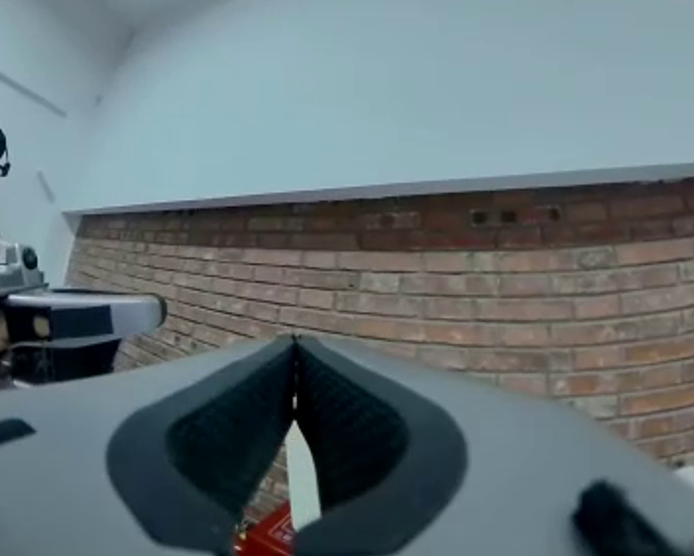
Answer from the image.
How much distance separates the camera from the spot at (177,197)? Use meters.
0.977 m.
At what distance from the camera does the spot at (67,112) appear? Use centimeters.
133.1 cm.
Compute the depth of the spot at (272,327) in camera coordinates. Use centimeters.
93.7 cm.
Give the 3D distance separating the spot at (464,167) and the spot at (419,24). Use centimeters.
53.7 cm.
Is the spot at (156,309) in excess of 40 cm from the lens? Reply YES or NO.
NO.
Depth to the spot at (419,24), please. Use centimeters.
72.0 cm.
